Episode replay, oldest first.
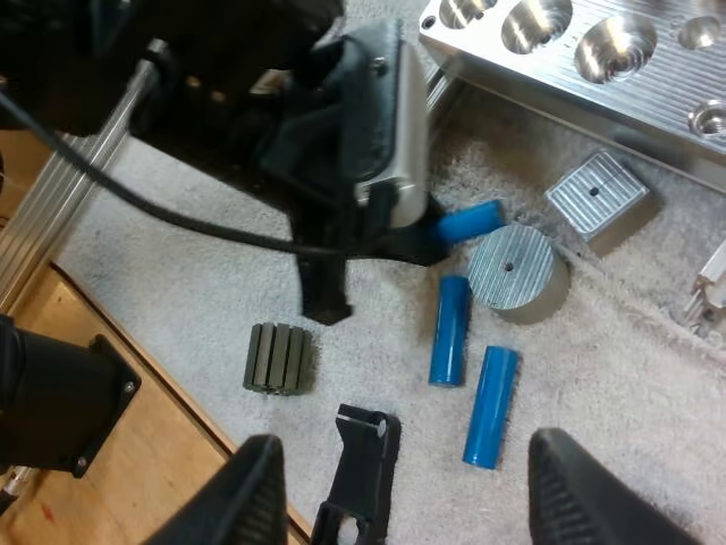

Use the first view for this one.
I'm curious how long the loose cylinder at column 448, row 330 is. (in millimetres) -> 63 millimetres
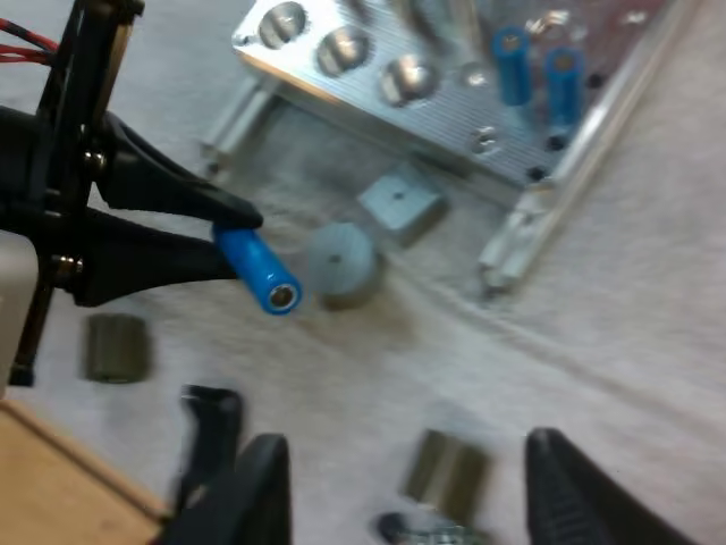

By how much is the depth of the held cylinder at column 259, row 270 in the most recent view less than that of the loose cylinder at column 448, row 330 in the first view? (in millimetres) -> 96 millimetres
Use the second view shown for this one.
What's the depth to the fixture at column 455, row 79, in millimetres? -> 421 millimetres
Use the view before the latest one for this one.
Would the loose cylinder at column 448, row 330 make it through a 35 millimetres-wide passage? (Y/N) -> Y
